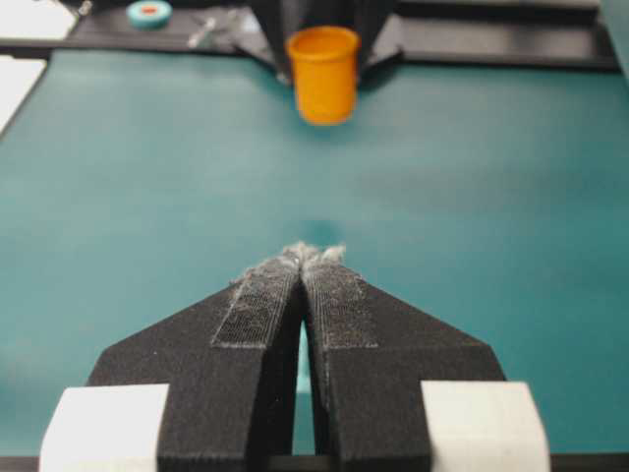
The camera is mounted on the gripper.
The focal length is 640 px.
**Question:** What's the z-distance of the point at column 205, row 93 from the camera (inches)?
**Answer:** 27.9

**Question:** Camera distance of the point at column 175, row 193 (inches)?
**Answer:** 22.6

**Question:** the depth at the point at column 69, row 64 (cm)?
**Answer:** 74.4

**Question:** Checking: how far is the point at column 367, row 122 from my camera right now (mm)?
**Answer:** 683

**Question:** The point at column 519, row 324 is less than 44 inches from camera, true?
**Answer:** yes

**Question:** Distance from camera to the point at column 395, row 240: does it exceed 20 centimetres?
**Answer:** yes

